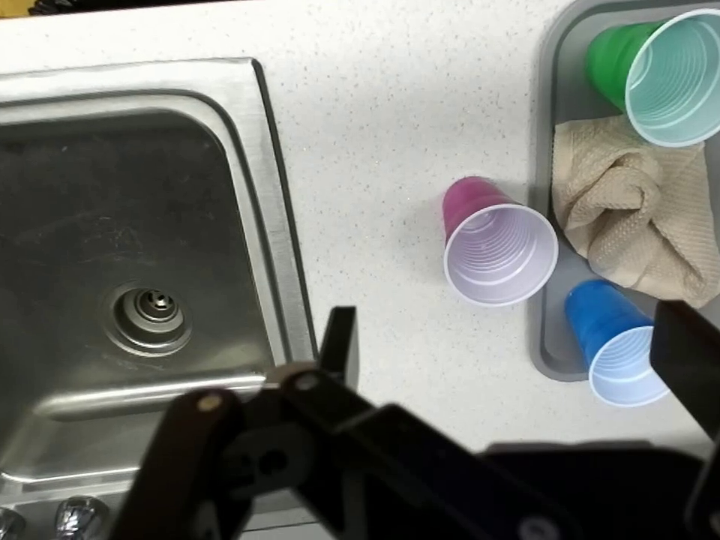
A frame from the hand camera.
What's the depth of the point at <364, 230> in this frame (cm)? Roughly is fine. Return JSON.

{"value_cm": 54}

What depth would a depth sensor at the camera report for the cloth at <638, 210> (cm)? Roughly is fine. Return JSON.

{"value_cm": 46}

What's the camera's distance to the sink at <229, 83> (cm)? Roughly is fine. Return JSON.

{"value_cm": 47}

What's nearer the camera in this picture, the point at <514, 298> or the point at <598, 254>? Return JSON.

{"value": "point at <514, 298>"}

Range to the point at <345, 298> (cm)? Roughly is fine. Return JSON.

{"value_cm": 58}

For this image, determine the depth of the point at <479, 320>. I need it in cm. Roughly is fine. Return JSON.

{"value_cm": 60}

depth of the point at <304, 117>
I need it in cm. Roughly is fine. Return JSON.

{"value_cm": 49}

